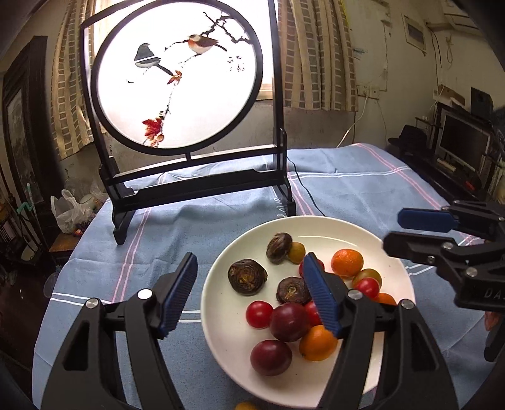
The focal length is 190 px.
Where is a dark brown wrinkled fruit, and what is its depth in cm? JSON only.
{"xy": [248, 276], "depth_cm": 21.5}
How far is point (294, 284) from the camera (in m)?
0.203
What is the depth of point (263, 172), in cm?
37.6
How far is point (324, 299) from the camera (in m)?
0.081
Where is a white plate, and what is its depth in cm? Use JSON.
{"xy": [230, 338], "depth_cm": 17.0}
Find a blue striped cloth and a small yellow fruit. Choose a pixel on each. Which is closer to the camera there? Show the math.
Blue striped cloth: at (358, 184), depth ~ 41.6 cm
Small yellow fruit: at (297, 251), depth ~ 24.2 cm
Comparison: 24.2 < 41.6
Closer to the camera: small yellow fruit
